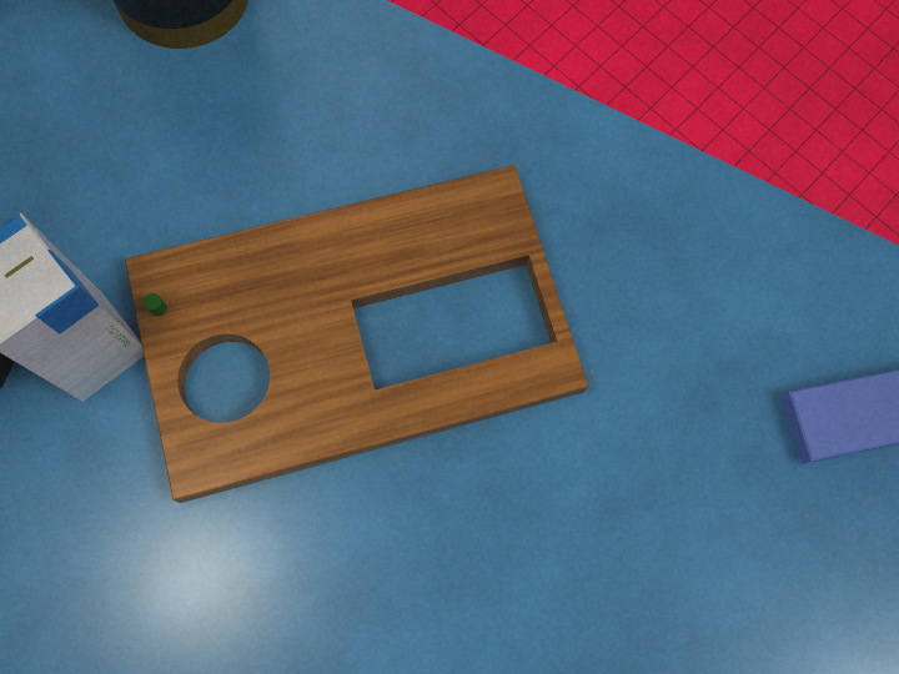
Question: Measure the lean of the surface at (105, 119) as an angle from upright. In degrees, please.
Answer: 90°

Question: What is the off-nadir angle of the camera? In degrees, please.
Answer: 16°

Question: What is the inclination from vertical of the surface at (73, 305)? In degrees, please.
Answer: 0°

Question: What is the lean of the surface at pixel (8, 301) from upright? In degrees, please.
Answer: 90°

